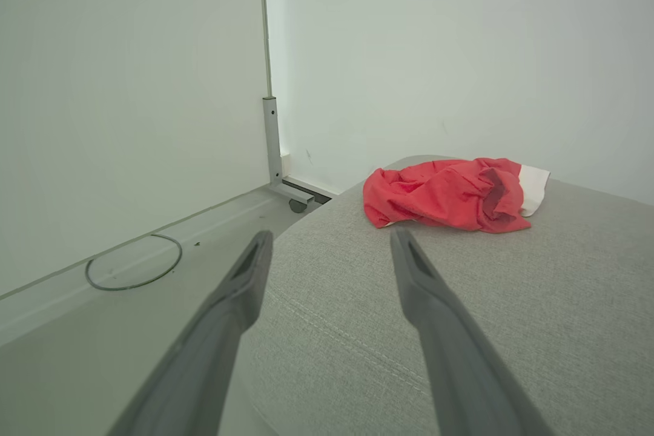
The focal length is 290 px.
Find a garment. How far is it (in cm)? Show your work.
Pixel: (445, 193)
Edges: (363, 200), (523, 194)
Size in pixels = √((523 − 363)² + (200 − 194)²) = 160 px
True size ≈ 18.0 cm
Distance from the camera = focal length × true size ÷ size in pixels = 290 × 18.0 ÷ 160 = 32.6 cm
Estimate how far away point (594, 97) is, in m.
0.561
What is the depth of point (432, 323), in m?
0.074
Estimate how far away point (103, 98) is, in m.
0.617
